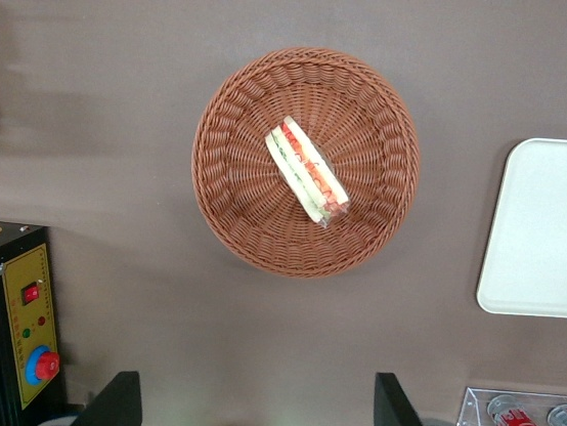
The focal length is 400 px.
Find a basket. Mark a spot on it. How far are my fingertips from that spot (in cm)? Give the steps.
Where the fingertips would meet: pixel (260, 378), depth ~ 16.3 cm
Basket: pixel (237, 134), depth ~ 53.9 cm
Ahead = object depth - fingertip depth = 53.9 - 16.3 = 37.6 cm
Right of the fingertips ~ -5.9 cm
Down from the fingertips ~ -21.1 cm
Total distance = sqrt(ahead**2 + right**2 + down**2) = sqrt(37.6**2 + (-5.9)**2 + (-21.1)**2) = 43.5 cm
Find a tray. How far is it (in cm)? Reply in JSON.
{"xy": [559, 230], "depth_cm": 58.2}
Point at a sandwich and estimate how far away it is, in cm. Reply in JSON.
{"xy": [308, 170], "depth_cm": 47.4}
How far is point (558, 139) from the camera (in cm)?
54.0
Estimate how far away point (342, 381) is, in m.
0.677
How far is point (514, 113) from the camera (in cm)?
53.3
